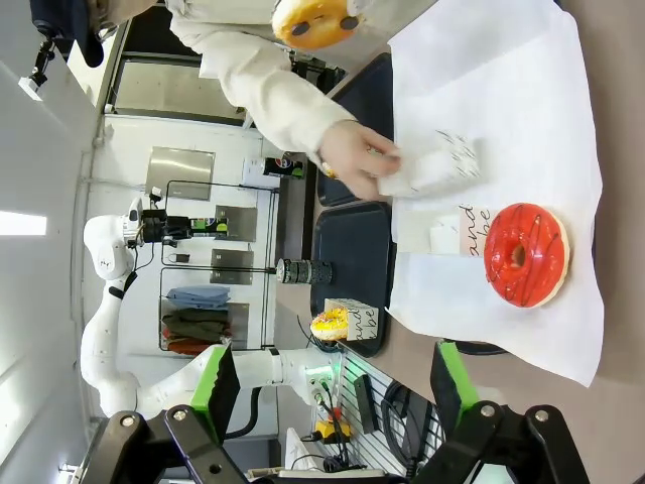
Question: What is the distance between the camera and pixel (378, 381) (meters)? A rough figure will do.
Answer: ~0.85 m

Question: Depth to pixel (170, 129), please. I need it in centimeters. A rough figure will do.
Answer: ~430 cm

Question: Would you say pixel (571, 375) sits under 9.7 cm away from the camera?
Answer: no

